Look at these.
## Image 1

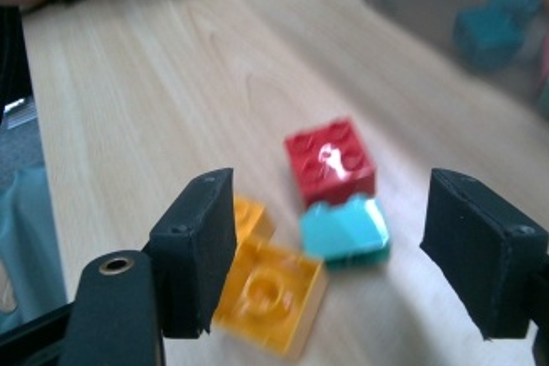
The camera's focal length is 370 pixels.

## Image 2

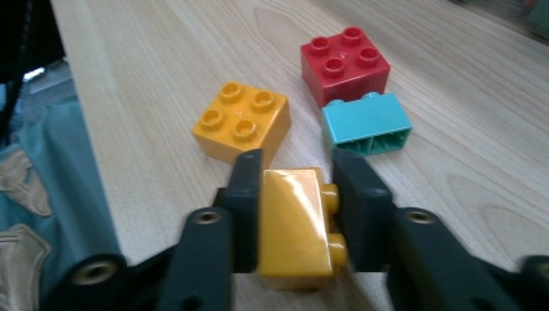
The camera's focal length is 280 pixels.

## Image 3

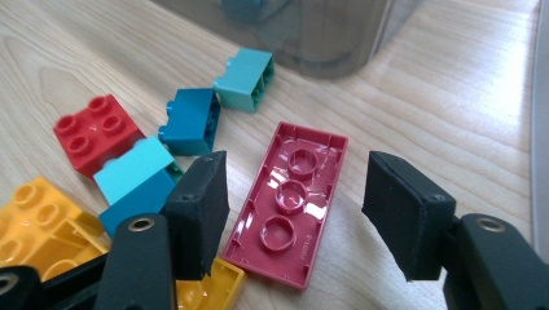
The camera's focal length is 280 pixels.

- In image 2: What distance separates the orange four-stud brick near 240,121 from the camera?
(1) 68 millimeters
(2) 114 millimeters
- (2)
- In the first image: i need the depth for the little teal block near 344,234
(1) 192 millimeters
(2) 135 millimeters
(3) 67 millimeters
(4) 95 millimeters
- (2)
